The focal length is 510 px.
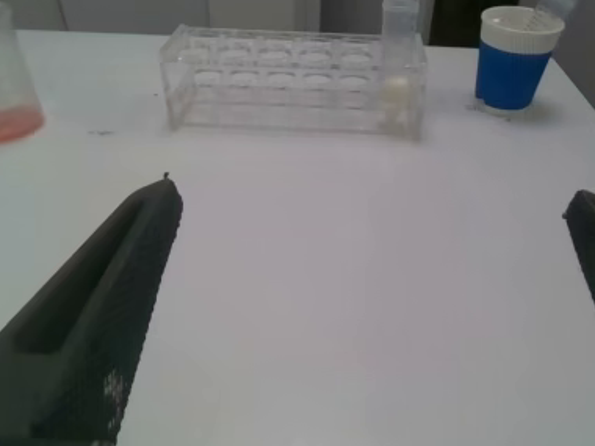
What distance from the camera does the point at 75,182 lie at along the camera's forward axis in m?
0.428

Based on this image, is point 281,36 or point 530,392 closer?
point 530,392

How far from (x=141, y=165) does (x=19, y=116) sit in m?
0.130

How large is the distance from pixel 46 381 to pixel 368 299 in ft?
0.872

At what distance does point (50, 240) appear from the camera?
37.4cm

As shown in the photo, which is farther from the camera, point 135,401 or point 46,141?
point 46,141

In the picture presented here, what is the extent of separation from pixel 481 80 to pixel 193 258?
1.137ft

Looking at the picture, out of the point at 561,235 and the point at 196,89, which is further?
the point at 196,89

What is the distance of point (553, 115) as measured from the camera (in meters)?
0.509

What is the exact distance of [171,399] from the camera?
27.6cm

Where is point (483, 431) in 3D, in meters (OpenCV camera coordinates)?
(0.096, 0.108, 0.256)

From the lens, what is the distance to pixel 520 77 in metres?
0.480

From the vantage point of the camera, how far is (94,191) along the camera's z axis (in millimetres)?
418

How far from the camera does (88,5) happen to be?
1.395 meters

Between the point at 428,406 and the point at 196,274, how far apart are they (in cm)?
17.0

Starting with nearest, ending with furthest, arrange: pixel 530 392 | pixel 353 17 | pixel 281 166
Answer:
pixel 530 392 → pixel 281 166 → pixel 353 17

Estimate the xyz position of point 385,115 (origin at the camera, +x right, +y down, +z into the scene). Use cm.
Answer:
(8.3, -10.0, 46.8)

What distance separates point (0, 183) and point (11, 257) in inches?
3.85

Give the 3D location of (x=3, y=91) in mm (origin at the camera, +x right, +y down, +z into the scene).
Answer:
(-254, -114, 455)

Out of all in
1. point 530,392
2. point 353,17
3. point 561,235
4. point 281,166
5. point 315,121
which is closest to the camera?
point 530,392

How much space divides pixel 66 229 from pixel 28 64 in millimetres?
328

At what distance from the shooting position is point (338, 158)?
0.451m

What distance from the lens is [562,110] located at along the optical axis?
518 mm
